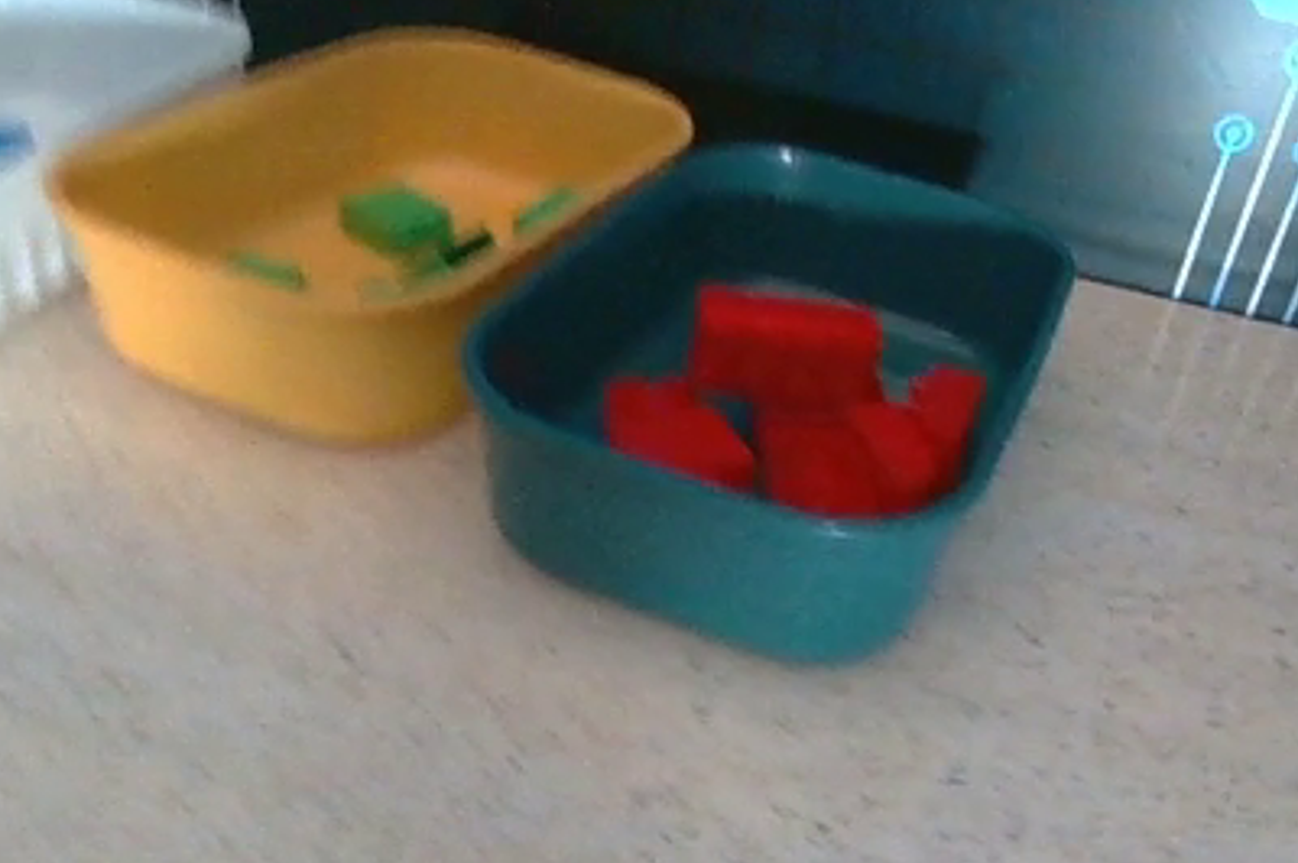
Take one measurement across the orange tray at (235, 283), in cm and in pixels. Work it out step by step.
Actual size: about 25.1 cm
Opposite edges: (111, 341), (690, 118)
Apparent size = sqrt((690 - 111)^2 + (341 - 118)^2) = 620 px
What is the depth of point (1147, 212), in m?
0.61
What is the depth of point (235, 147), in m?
0.51
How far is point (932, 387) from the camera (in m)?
0.46
